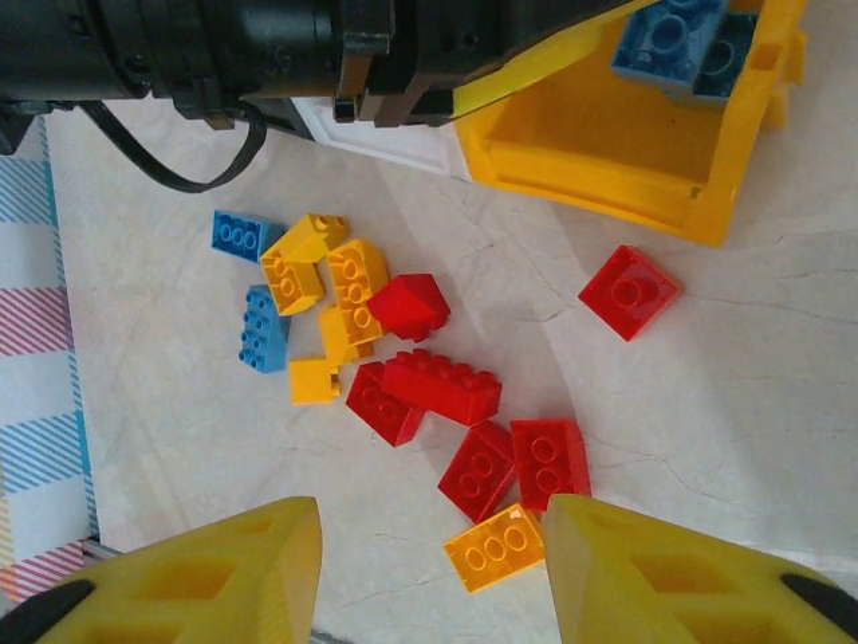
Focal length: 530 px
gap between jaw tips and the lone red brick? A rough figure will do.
Approx. 0.18 meters.
